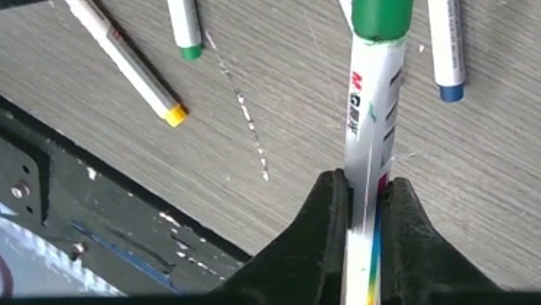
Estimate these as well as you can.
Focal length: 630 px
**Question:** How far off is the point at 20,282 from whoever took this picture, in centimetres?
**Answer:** 55.4 cm

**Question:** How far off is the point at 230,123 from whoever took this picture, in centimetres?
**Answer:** 30.8 cm

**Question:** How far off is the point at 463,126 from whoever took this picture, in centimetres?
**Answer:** 23.4 cm

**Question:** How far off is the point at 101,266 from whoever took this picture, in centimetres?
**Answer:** 45.6 cm

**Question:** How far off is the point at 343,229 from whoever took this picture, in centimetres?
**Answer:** 10.4 cm

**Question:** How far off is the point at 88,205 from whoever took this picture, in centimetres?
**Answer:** 42.3 cm

